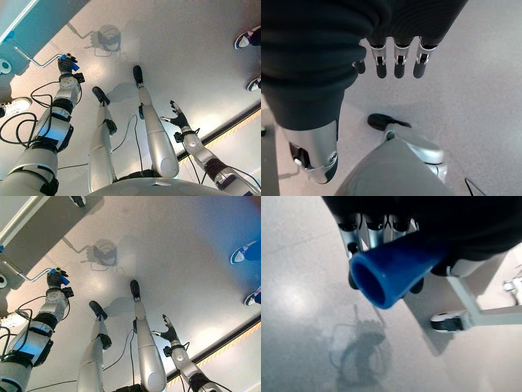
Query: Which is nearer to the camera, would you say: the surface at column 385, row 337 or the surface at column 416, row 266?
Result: the surface at column 416, row 266
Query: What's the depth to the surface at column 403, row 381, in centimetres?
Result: 42.2 centimetres
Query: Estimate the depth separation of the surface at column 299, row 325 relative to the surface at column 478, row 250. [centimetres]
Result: 27.9 centimetres
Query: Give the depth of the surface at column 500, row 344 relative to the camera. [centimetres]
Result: 65.2 centimetres
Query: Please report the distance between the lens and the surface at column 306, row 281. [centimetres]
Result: 38.7 centimetres
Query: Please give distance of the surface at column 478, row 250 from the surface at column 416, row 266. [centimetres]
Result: 3.6 centimetres
